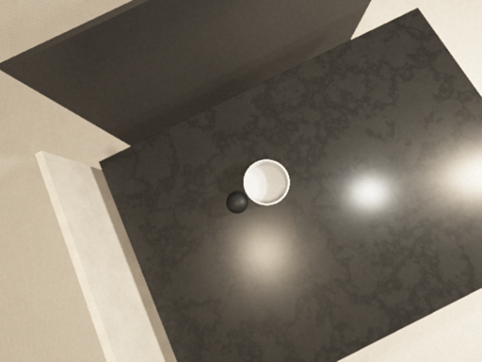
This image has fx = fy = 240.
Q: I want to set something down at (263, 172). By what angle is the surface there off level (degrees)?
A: 0
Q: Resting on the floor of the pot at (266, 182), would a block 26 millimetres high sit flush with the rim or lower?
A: yep
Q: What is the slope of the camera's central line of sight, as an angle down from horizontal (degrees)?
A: 81
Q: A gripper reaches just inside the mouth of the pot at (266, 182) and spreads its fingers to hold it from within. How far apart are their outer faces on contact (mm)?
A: 127
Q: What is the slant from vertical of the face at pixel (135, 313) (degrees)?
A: 0
